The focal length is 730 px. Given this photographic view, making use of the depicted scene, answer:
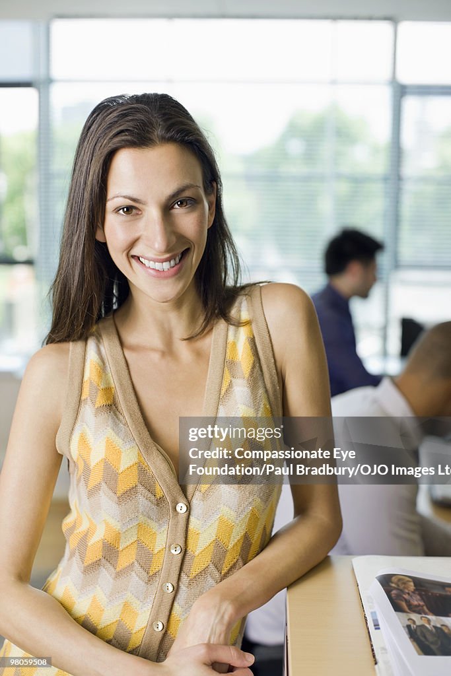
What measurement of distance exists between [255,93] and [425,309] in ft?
5.25

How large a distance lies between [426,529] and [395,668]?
1.21 metres

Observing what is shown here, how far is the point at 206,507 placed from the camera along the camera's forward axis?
3.42 ft

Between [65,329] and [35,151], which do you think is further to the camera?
[35,151]

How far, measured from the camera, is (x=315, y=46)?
412 cm

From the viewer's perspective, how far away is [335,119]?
4.20 m

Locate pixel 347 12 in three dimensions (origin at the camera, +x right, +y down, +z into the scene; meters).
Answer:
(0.68, -1.81, 4.05)

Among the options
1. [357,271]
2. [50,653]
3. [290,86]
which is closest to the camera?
[50,653]

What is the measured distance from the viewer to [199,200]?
107 cm

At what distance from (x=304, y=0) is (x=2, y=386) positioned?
272 cm

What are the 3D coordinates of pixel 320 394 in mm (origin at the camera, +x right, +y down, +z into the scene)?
(146, 87, 1119)

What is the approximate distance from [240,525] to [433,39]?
12.4 ft

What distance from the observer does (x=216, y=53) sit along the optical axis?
415 centimetres

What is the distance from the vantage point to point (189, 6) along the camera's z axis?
4059 mm

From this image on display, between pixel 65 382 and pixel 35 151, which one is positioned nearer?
pixel 65 382

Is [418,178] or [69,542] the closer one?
[69,542]

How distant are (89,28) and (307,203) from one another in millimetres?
1598

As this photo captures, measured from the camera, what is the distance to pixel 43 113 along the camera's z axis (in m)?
4.26

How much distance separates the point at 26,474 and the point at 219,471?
278mm

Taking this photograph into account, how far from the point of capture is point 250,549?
106cm

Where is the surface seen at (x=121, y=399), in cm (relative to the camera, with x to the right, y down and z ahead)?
(-15, 9, 108)

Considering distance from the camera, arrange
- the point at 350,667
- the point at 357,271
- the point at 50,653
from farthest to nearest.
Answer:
1. the point at 357,271
2. the point at 50,653
3. the point at 350,667

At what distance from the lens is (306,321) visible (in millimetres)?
1123
